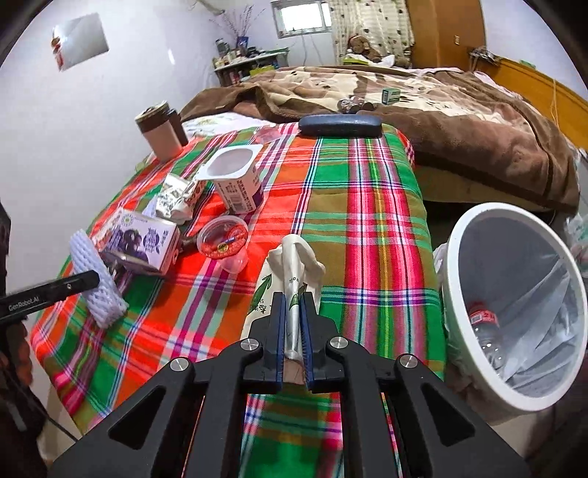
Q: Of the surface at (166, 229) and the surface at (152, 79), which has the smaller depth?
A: surface at (166, 229)
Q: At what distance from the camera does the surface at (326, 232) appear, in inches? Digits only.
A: 8.2
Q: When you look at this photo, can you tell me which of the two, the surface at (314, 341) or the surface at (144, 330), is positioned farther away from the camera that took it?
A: surface at (144, 330)
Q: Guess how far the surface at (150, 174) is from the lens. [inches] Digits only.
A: 16.7
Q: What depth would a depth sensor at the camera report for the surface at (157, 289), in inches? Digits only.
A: 8.0
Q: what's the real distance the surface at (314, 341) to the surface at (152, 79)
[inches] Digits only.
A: 75.2
